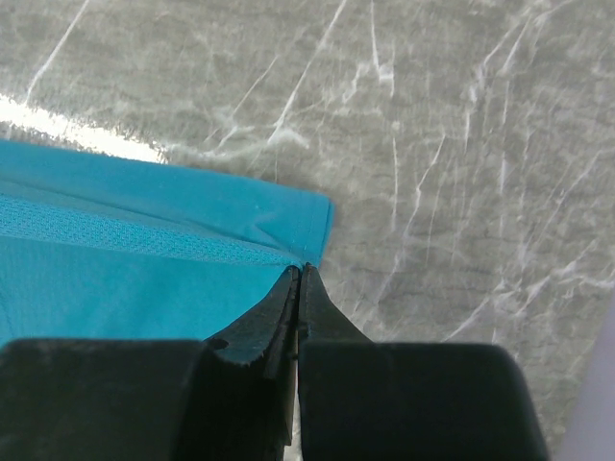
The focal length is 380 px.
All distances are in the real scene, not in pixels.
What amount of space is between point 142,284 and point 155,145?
0.077 metres

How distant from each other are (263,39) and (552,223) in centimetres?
21.7

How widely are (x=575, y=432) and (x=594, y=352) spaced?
2.34 inches

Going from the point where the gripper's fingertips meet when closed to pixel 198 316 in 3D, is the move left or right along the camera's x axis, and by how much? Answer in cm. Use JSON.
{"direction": "left", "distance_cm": 6.1}

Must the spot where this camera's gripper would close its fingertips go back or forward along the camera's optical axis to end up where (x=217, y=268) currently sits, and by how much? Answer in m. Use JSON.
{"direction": "forward", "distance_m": 0.064}

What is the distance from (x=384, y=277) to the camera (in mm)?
235

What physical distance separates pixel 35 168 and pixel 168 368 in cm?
21.4

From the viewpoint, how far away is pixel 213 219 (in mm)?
205

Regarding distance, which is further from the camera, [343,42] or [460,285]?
[460,285]

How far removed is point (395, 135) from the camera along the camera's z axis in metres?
0.229

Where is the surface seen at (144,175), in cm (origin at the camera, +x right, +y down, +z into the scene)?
(-9.2, -2.9, 20.4)

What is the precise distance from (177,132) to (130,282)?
0.287 ft

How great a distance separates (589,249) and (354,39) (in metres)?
0.211

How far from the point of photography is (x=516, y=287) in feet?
0.823

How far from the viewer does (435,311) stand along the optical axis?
24.3 cm

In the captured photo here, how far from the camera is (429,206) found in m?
0.236

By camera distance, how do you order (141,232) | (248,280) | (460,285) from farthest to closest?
(460,285), (248,280), (141,232)

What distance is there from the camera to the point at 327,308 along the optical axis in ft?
0.328

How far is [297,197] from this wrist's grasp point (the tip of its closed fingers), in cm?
7.8

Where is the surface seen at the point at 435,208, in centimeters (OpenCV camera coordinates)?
(7.6, -1.2, 23.7)

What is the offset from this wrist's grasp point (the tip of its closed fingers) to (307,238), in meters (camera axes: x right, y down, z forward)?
(0.001, -0.013, 0.066)

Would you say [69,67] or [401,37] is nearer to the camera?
[69,67]

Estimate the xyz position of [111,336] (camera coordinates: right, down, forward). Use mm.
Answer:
(-114, 61, 210)

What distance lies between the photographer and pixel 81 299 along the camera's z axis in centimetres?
20.6

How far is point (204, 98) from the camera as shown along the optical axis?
210 millimetres

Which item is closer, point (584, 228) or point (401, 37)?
point (401, 37)

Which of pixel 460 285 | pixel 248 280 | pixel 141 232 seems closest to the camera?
pixel 141 232
